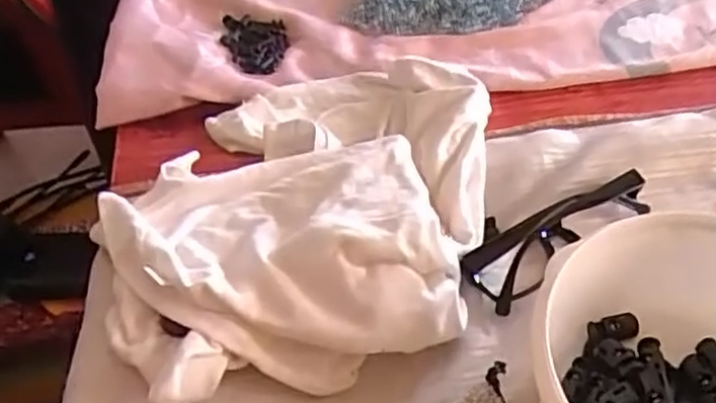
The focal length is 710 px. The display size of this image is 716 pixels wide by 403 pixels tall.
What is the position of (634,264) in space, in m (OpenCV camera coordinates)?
(0.148, 0.034, 0.367)

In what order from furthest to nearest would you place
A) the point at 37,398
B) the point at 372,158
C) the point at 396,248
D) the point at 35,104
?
the point at 35,104, the point at 37,398, the point at 372,158, the point at 396,248

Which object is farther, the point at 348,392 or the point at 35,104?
the point at 35,104

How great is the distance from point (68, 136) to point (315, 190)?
2.550 feet

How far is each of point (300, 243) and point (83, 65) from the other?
415 millimetres

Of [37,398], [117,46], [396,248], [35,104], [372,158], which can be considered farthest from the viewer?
[35,104]

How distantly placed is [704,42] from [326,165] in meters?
0.35

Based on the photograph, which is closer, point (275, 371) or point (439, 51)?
point (275, 371)

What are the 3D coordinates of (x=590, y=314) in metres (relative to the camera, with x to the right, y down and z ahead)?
(0.127, 0.062, 0.380)

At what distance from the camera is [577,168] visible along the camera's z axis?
45.4cm

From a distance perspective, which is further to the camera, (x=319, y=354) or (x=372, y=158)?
(x=372, y=158)

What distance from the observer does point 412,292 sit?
0.36m

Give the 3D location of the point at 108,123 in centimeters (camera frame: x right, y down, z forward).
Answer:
(-19.4, -6.3, 58.4)

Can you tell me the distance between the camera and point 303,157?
0.48 m

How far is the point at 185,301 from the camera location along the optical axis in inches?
15.49

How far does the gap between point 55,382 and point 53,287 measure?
0.10m

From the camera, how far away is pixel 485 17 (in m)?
0.62

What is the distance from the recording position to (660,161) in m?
0.46

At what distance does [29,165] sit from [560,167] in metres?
0.94

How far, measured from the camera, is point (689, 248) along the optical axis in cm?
35.6

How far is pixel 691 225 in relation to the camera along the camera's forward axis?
0.35 m

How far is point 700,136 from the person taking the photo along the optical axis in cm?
47.0

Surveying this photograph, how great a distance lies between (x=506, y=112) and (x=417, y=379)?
0.24 m
